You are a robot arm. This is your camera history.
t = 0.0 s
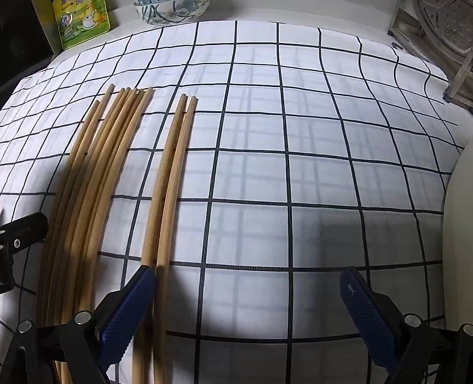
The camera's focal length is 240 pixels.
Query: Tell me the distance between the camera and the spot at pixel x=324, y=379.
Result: 85 millimeters
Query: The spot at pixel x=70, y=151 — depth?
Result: 165 millimeters
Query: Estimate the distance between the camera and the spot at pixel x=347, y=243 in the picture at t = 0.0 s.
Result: 122 millimeters
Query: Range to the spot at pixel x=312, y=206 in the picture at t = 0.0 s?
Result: 135 millimeters
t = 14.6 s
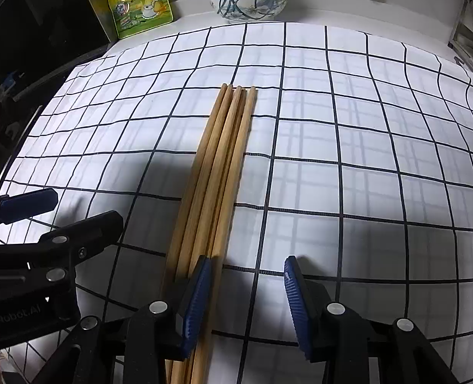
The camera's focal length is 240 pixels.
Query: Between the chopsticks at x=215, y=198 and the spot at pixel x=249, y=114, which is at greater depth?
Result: The spot at pixel x=249, y=114
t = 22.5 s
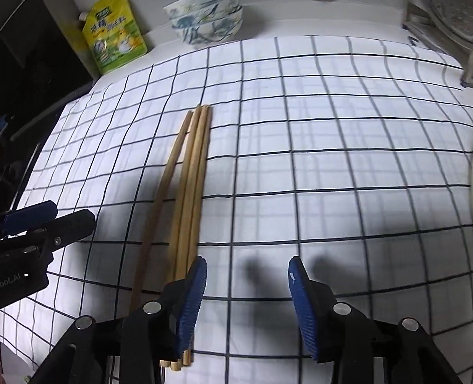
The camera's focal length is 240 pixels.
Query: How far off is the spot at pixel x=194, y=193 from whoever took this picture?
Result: 188 millimeters
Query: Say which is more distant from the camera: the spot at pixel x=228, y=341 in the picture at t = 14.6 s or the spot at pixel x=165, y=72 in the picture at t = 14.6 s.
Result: The spot at pixel x=165, y=72 in the picture at t = 14.6 s
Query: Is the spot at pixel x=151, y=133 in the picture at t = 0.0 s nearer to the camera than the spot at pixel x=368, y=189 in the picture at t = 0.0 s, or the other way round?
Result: The spot at pixel x=368, y=189 in the picture at t = 0.0 s
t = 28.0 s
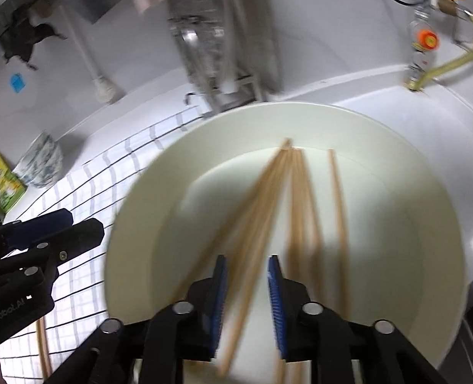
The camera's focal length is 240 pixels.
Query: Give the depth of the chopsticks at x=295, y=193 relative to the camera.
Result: 222 millimeters
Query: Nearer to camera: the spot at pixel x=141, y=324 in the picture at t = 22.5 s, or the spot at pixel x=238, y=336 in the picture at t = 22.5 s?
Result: The spot at pixel x=141, y=324 in the picture at t = 22.5 s
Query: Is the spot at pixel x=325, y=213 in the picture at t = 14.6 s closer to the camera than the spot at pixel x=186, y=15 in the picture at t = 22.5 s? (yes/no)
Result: Yes
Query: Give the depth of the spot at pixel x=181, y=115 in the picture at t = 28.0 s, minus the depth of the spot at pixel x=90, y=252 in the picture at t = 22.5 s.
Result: 155 millimeters
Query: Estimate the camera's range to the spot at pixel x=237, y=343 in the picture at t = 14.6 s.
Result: 107 millimeters
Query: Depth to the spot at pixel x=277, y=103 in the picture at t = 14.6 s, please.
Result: 185 millimeters
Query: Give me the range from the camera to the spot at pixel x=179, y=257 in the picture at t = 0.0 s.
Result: 122 millimeters
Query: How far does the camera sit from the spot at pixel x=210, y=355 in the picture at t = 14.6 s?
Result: 106 millimeters
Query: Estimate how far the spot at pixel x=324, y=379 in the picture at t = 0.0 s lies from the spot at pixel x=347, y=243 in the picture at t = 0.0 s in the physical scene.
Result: 78 millimeters
